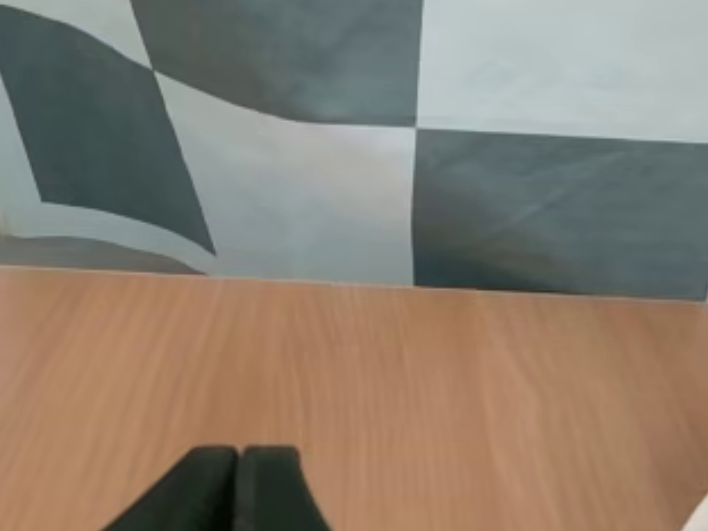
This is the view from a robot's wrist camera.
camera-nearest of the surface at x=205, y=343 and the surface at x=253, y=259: The surface at x=205, y=343
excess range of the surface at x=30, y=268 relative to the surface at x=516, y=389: 7.4 cm
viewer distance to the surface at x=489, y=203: 45.0 cm
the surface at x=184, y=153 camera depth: 46.2 cm
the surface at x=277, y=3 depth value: 42.6 cm
